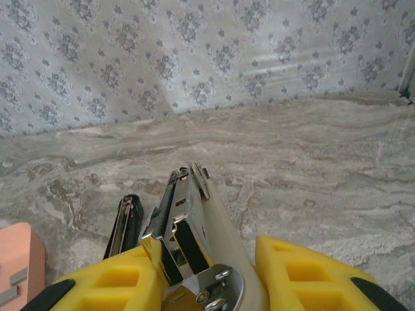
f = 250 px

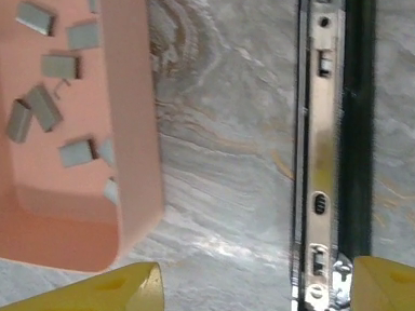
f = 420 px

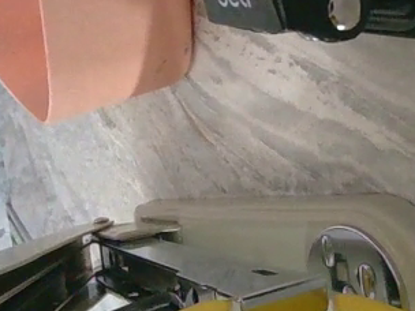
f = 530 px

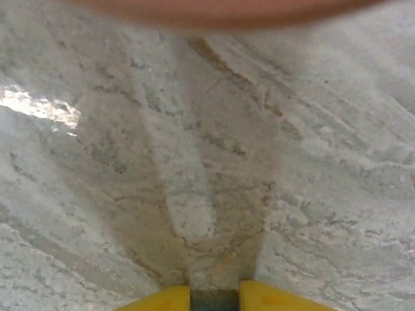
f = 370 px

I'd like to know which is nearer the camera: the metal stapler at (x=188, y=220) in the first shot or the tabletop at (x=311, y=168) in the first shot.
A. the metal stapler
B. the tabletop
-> A
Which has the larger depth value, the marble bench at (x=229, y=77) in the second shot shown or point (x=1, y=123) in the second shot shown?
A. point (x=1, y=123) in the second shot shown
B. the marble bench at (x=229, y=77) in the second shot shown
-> A
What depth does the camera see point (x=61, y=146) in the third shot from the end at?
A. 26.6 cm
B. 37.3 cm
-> A
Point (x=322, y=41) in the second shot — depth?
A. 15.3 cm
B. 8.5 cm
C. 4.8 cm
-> A
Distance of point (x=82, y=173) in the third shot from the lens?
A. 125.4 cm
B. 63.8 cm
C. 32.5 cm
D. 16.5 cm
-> C
